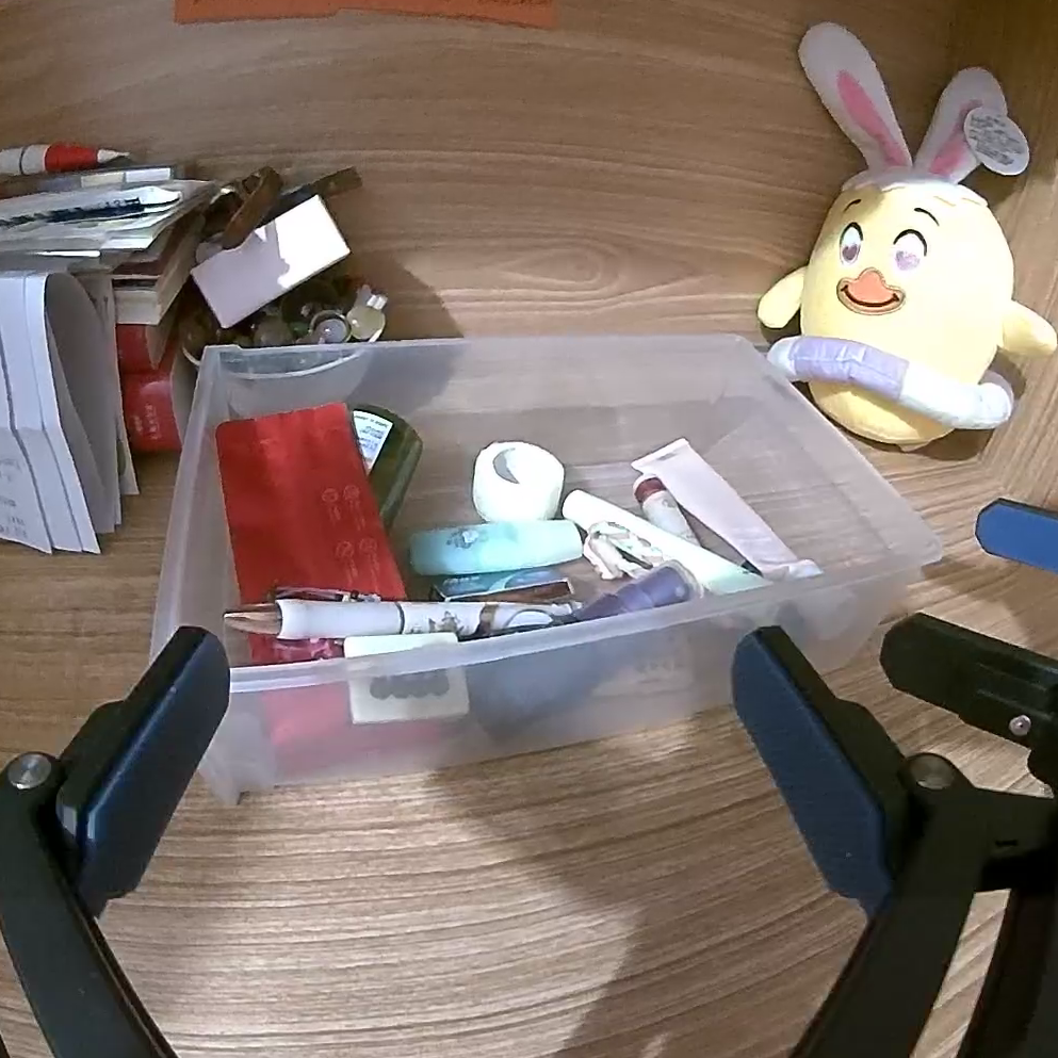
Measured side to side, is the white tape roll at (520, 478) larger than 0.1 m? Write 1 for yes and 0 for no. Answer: 0
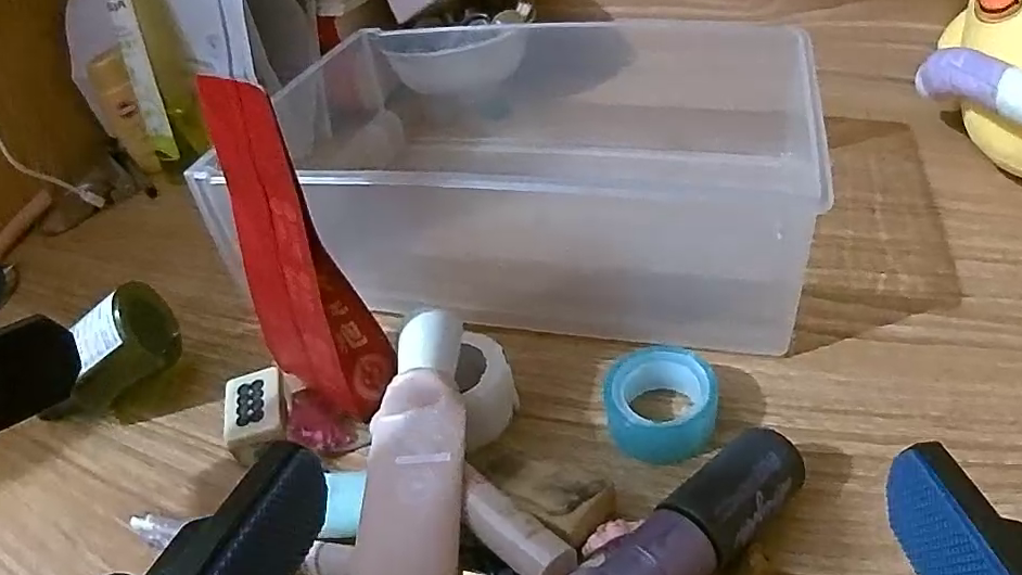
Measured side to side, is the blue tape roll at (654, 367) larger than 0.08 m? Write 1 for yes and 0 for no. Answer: 0
